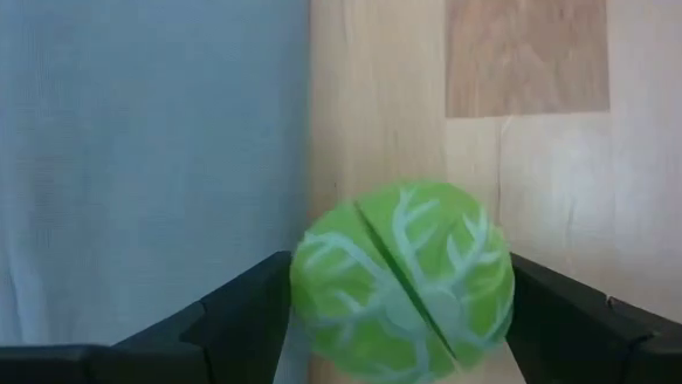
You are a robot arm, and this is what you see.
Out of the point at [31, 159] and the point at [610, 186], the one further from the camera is the point at [31, 159].
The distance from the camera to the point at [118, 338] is 121 millimetres.
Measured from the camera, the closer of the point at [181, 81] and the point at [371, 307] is the point at [371, 307].
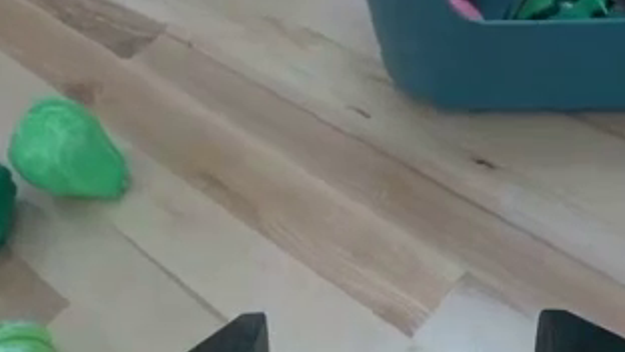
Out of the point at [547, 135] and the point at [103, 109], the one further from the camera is the point at [103, 109].
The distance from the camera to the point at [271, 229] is 336 millimetres.
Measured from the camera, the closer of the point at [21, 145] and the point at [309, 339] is the point at [309, 339].
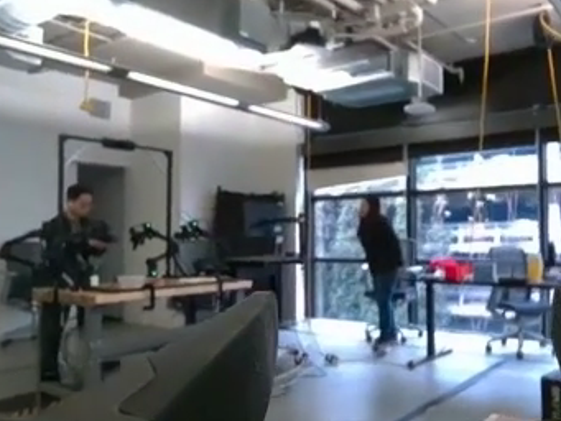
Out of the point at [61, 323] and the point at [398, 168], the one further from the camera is the point at [398, 168].
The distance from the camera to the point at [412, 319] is 5160 millimetres.
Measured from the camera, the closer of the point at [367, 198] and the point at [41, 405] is the point at [41, 405].
